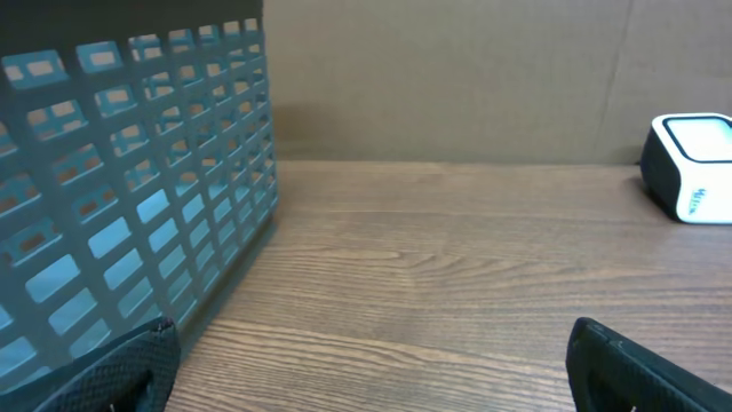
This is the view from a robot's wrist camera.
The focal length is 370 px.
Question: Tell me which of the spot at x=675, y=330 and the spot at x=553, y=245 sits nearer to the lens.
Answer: The spot at x=675, y=330.

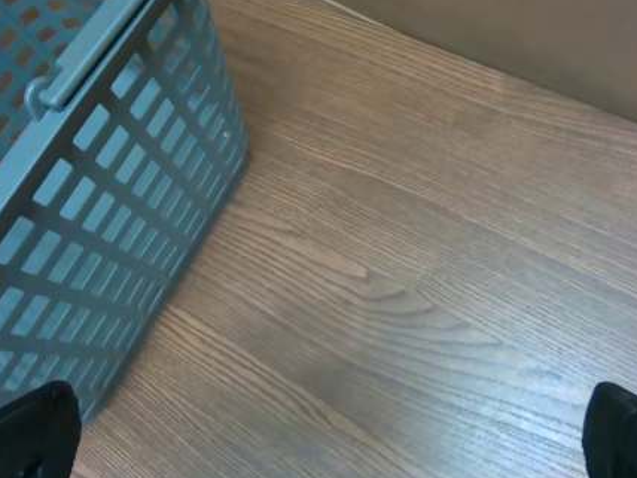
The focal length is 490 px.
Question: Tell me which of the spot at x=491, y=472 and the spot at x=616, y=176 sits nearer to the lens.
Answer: The spot at x=491, y=472.

